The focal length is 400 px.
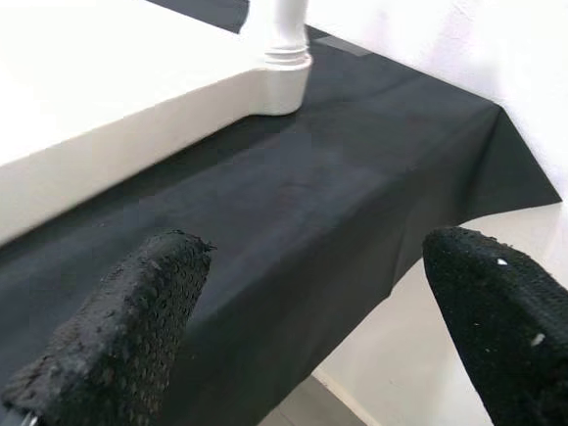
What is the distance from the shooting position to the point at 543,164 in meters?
0.39

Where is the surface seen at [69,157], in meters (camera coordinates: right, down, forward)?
(-0.107, -0.028, 0.199)

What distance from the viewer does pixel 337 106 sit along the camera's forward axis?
0.35m

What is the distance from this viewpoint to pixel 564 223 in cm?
39.8

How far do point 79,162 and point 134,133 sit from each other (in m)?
0.03

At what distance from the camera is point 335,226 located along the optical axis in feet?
0.78

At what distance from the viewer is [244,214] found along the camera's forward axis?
0.22m

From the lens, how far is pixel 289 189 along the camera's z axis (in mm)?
246

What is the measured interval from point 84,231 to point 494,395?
184mm

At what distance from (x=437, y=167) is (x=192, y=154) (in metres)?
0.20

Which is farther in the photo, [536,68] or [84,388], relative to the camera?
[536,68]

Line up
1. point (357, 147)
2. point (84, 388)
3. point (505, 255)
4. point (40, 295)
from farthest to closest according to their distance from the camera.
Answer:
point (357, 147) > point (40, 295) > point (505, 255) > point (84, 388)

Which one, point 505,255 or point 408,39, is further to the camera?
point 408,39

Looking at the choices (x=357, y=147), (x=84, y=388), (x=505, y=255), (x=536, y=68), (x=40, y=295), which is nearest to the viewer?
(x=84, y=388)

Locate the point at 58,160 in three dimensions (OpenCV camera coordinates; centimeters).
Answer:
(-11.0, -2.6, 19.5)

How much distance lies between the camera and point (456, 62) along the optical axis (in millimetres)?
415

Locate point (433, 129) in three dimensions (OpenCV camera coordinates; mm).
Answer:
(127, -71, 340)

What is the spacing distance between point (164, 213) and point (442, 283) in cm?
15.8

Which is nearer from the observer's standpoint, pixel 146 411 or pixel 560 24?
pixel 146 411

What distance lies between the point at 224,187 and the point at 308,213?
52 millimetres

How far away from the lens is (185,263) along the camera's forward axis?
8.7cm

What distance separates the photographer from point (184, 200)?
224 mm

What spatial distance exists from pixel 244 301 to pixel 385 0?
1.304 feet
